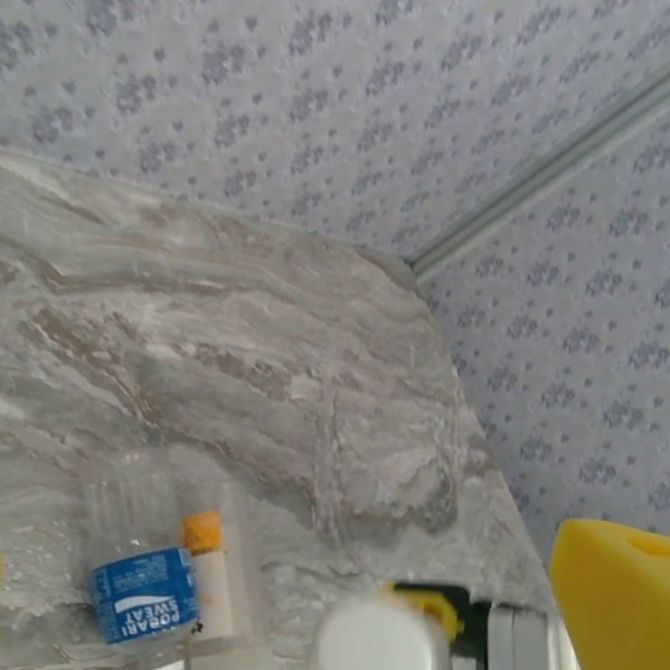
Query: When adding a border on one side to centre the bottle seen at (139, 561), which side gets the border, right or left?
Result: left
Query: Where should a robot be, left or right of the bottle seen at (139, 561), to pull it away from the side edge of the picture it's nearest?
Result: right
